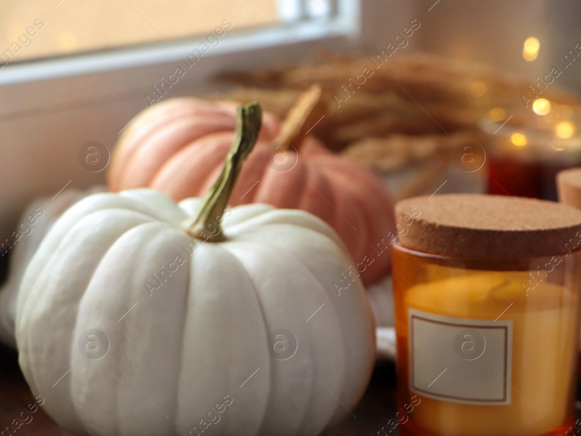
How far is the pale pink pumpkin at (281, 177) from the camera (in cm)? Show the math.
Edges: (123, 129), (395, 230)
Real span ≈ 13.7 cm
Span in the image = √((395 − 123)² + (230 − 129)²) = 290 px
Focal length ≈ 2010 px
Depth = focal length × real span ÷ span in the image = 2010 × 13.7 ÷ 290 = 95.0 cm
